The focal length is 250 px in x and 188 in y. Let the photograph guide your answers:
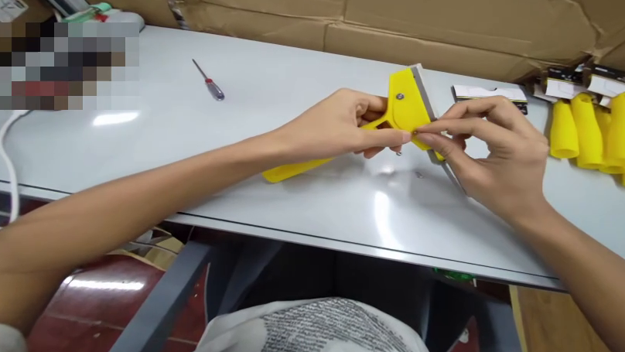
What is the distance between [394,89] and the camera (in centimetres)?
18.8

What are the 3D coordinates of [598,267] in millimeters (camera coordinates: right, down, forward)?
(226, 94, 190)

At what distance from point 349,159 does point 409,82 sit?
0.468 feet

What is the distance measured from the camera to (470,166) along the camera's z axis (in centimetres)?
18.8

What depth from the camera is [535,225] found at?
193mm

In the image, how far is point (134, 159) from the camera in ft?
1.07

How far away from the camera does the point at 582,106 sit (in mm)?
303

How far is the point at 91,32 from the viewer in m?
0.35

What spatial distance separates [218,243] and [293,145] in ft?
1.72

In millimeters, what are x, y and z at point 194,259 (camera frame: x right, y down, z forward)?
(-186, 172, 468)

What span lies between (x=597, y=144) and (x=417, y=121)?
11.42 inches

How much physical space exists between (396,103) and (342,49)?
28.3 centimetres

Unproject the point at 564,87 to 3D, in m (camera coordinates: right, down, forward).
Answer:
(0.379, -0.176, 0.308)

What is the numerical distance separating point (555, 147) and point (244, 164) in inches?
15.37

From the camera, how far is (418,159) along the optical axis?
11.75 inches

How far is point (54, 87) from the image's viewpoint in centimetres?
36.9

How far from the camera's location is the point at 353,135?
18.1 cm
